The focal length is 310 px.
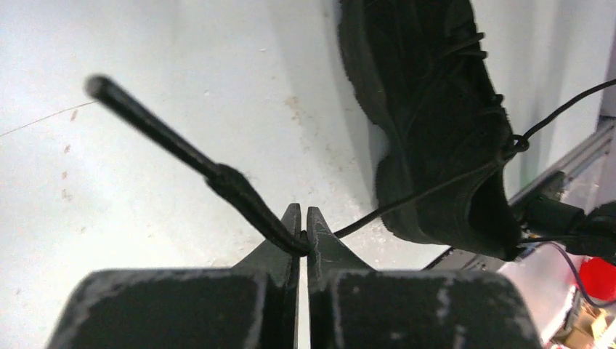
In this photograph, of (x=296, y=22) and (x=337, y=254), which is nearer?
(x=337, y=254)

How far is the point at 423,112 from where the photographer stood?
22.4cm

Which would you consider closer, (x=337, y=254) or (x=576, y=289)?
(x=337, y=254)

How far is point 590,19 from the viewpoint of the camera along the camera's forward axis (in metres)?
0.456

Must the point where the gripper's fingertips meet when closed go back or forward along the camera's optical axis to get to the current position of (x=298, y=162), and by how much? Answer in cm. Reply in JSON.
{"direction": "forward", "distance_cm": 11.1}

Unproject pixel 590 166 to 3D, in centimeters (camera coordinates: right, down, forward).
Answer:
(56.4, -1.7, 62.3)

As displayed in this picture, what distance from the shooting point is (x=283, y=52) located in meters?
0.227

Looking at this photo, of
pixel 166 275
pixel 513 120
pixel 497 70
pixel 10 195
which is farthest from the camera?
pixel 513 120

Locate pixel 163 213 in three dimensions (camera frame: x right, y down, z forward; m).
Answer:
(-0.101, 0.026, 0.214)

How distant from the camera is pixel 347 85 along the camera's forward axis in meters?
0.264

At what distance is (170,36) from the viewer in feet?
0.612

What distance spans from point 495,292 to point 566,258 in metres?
0.875

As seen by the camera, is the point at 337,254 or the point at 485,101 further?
the point at 485,101

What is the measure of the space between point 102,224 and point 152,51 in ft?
0.367

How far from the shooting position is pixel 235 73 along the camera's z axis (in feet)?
0.699

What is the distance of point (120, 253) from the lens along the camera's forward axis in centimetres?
20.6

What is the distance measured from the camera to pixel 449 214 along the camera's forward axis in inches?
9.96

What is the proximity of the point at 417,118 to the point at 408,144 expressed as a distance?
0.086ft

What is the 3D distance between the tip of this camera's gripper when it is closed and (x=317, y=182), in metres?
0.128

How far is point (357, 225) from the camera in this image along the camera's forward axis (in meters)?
0.310

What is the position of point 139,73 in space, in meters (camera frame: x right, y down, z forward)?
(-0.101, -0.061, 0.184)

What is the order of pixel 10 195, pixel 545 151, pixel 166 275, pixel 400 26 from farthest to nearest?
pixel 545 151 > pixel 400 26 > pixel 10 195 > pixel 166 275

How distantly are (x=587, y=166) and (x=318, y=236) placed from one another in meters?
0.749

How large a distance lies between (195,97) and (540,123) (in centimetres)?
49.6

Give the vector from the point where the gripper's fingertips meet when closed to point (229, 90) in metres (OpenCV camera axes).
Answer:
(-0.053, -0.076, 0.065)

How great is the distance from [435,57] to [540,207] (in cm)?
42.0

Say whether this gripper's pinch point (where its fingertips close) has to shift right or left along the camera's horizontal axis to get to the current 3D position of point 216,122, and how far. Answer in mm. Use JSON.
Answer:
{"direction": "left", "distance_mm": 63}
